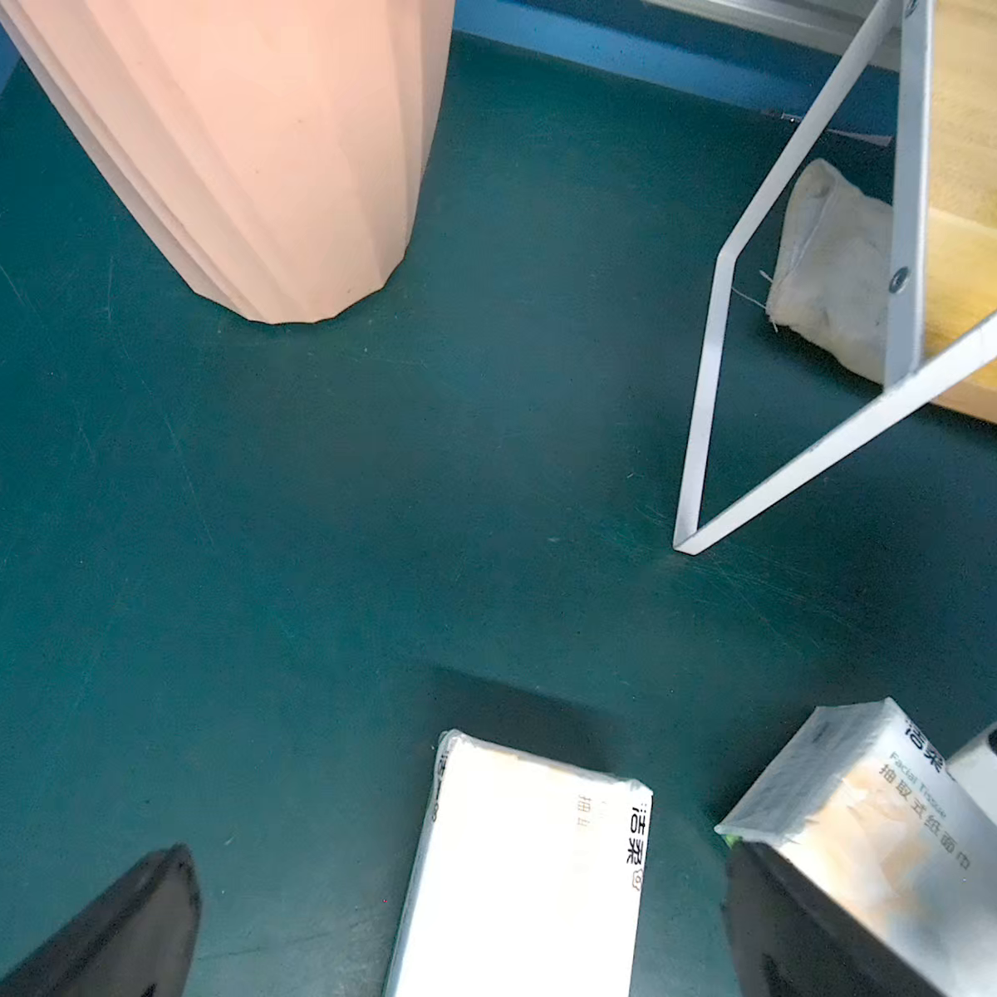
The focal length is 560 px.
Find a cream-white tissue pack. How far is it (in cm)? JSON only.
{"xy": [519, 919], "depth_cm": 21.1}
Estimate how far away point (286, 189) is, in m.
0.218
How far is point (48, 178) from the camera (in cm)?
32.9
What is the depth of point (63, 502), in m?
0.282
